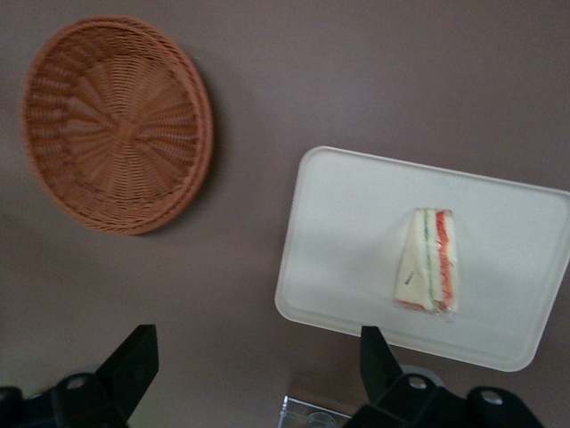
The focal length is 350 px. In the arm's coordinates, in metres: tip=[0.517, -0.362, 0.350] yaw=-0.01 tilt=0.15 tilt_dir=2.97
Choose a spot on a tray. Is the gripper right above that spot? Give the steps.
Tray: pixel (357, 200)
Spot straight below the gripper: (314, 220)
Gap right in the image ≈ 0.062 m
Gap up in the image ≈ 0.030 m
Image right, in the arm's axes = (cos(yaw), sin(yaw)) = (cos(-0.01), sin(-0.01)) = (1.000, -0.010)
Image up, in the arm's axes = (-sin(yaw), cos(yaw)) = (0.010, 1.000)
Move = gap right × image right + gap up × image up = 0.062 × (1.000, -0.010) + 0.030 × (0.010, 1.000) = (0.062, 0.029) m
Goal = tip + move = (0.517, -0.362) + (0.062, 0.029) = (0.579, -0.333) m
Distance to move = √(0.062² + 0.029²) = 0.068 m
Lined up (within 0.02 m)? 0.068 ≥ 0.02, so no
